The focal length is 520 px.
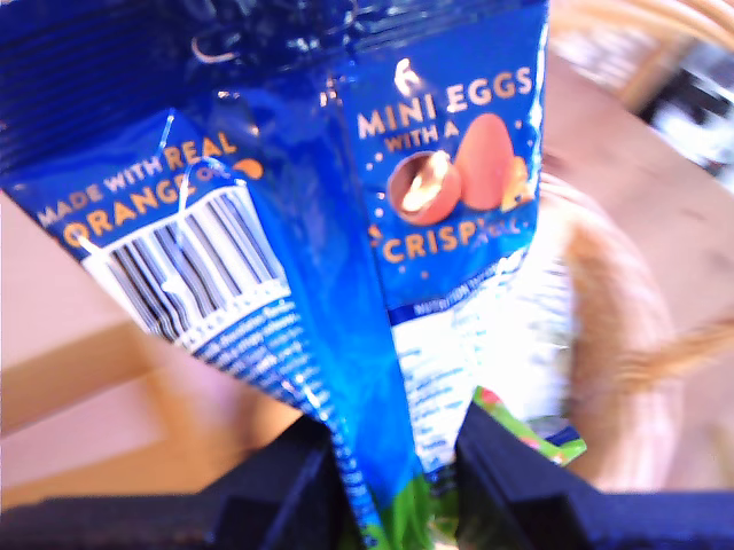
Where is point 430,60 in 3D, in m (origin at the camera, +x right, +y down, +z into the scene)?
(0.009, -0.034, 0.080)

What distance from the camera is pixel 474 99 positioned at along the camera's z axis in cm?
8.2

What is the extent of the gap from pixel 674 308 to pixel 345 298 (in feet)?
1.372

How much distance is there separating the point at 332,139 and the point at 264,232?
0.018m

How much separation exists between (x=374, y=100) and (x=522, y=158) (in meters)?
0.026

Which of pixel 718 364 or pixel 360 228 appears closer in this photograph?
pixel 360 228

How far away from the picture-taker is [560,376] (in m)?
0.304

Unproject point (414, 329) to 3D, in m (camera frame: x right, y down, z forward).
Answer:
(0.007, 0.009, 0.092)

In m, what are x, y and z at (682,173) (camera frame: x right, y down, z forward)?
(0.310, -0.109, 0.525)

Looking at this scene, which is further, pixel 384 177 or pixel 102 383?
pixel 102 383

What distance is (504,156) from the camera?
0.085 m

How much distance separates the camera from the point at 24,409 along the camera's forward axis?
0.880 ft

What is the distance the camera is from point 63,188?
78mm

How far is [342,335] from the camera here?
0.294ft

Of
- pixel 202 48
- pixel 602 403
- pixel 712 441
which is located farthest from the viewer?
pixel 712 441

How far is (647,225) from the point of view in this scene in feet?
1.546

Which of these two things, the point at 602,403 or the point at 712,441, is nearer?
the point at 602,403

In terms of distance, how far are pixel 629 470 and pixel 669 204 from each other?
366 mm

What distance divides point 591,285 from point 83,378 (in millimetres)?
286

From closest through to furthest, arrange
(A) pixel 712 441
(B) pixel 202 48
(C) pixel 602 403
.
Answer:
(B) pixel 202 48
(C) pixel 602 403
(A) pixel 712 441

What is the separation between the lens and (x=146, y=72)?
0.248 feet

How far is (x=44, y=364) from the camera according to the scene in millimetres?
260

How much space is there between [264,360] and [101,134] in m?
0.042
